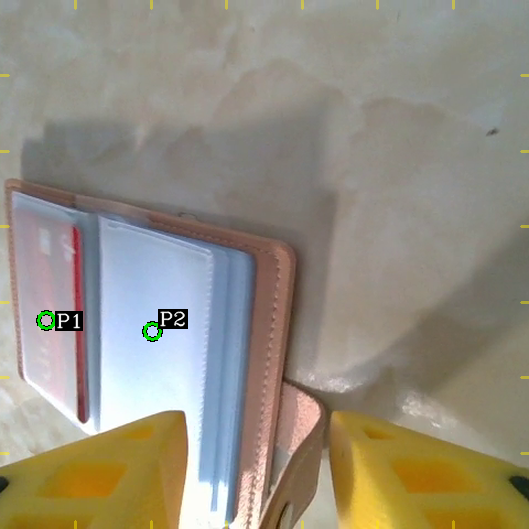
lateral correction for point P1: Left
